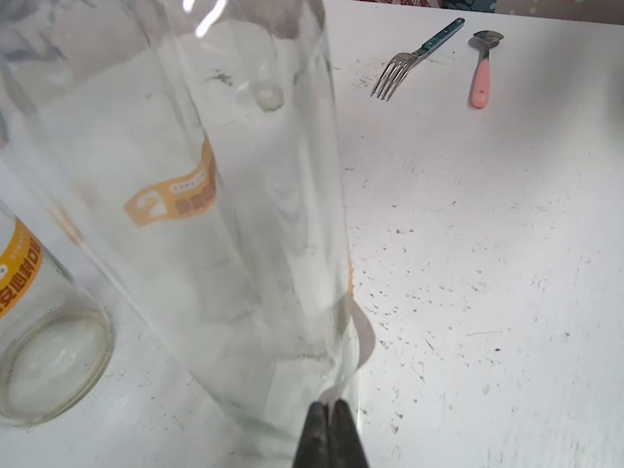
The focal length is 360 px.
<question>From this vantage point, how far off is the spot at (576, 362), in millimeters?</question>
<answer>~198 millimeters</answer>
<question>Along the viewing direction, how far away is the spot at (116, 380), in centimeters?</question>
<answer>~22.8 centimeters</answer>
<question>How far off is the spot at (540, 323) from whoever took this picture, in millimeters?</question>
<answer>~213 millimeters</answer>
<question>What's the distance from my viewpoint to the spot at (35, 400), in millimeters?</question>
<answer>~225 millimeters</answer>
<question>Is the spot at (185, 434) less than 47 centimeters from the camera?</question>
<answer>Yes</answer>
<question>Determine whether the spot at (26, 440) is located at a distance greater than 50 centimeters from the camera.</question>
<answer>No</answer>
